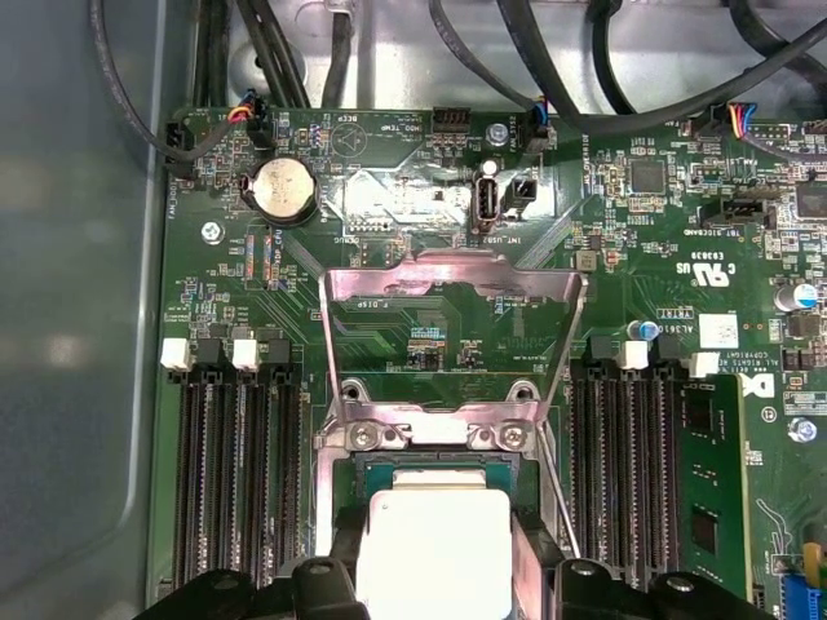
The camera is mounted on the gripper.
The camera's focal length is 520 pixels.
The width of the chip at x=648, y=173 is 0.012 meters.
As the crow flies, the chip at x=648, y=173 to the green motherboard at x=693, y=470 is 0.098 meters.
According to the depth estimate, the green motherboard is 0.153 meters from the camera.
